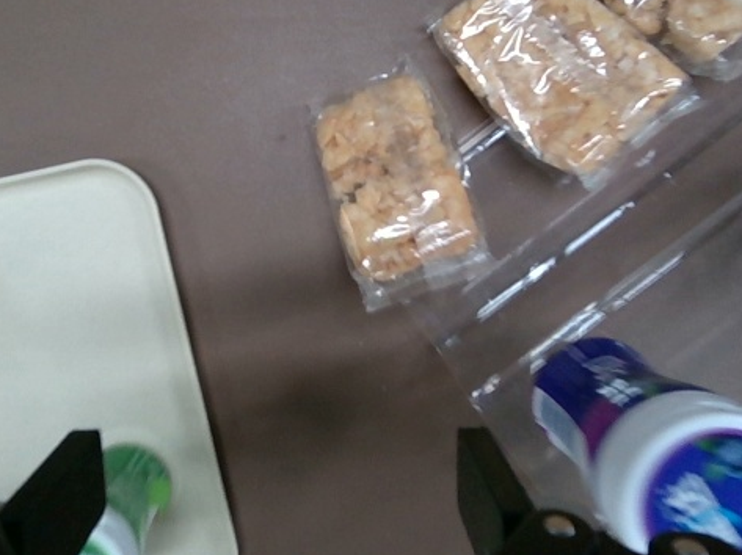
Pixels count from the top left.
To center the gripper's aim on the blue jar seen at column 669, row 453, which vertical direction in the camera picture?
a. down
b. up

a

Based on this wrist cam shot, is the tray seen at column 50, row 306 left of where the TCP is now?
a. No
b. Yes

b

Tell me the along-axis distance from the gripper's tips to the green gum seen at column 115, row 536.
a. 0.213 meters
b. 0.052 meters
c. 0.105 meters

c

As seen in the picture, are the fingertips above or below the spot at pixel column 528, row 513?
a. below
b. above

b

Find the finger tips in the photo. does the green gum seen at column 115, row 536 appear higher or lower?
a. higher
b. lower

b

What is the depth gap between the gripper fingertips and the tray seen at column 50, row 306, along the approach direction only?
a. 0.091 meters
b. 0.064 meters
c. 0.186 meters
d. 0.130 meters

c

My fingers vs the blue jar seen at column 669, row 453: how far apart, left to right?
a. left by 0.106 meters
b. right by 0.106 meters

b

